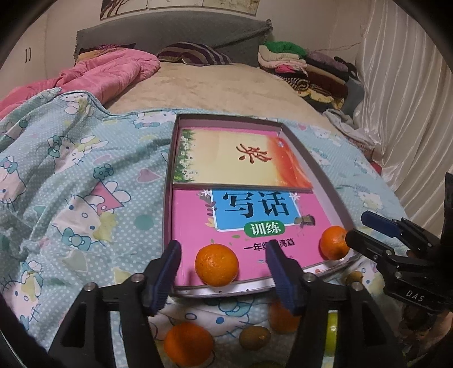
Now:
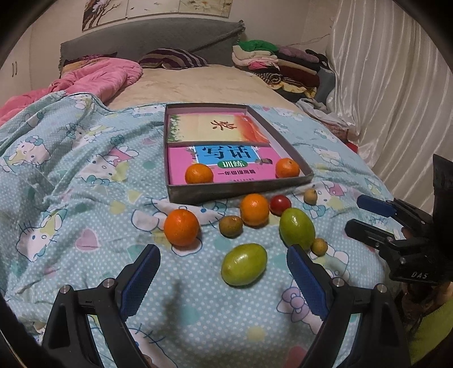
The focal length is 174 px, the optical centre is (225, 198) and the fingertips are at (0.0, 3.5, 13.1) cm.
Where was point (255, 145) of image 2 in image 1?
[295, 191]
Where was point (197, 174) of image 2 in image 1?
[214, 267]
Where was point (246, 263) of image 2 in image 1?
out of view
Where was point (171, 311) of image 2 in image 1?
out of view
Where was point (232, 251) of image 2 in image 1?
out of view
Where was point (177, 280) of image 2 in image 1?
out of view
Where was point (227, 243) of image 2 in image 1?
[247, 357]
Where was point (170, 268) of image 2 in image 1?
out of view
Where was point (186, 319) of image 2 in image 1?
out of view
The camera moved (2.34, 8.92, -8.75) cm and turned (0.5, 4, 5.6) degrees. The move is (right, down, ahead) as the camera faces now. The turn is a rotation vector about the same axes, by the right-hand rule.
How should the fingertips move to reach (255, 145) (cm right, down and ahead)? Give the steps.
In image 1: (295, 191)
Lens distortion: small
Without the rotation = (295, 191) rotated by (-0.5, -4, -5.6) degrees = (280, 187)
Parallax in y = 187 - 145 = 42 px
Pixels from centre = 187 - 198 = -11 px
Depth = (focal length * move down - pixels from centre * move ahead) / parallax = (174 * 8.92 - (-11) * (-8.75)) / 42 = (1552.08 - 96.25) / 42 = 1455.83 / 42 = 34.7 cm
Right of the camera ≈ 6.3 cm
Down from the camera ≈ -11.0 cm
Offset = (right, down, depth) - fingertips = (6.3, -11.0, 34.7) - (0.0, 3.5, 13.1) = (6.3, -14.5, 21.6) cm
Between the fingers? no
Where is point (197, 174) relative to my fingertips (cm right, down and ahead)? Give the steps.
In image 1: (214, 267)
Lens distortion: small
Without the rotation = (214, 267) rotated by (-0.5, -4, -5.6) degrees = (209, 270)
Parallax in y = 270 - 174 = 96 px
Pixels from centre = 270 - 198 = 72 px
Depth = (focal length * move down - pixels from centre * move ahead) / parallax = (174 * 8.92 - 72 * (-8.75)) / 96 = (1552.08 - (-630)) / 96 = 2182.08 / 96 = 22.7 cm
Right of the camera = (x - centre x) * depth / focal length = (197 - 225) * 22.7 / 174 = -3.7 cm
Down from the camera = (y - centre y) * depth / focal length = (174 - 198) * 22.7 / 174 = -3.1 cm
Offset = (right, down, depth) - fingertips = (-3.7, -3.1, 22.7) - (0.0, 3.5, 13.1) = (-3.7, -6.6, 9.6) cm
Between the fingers? no
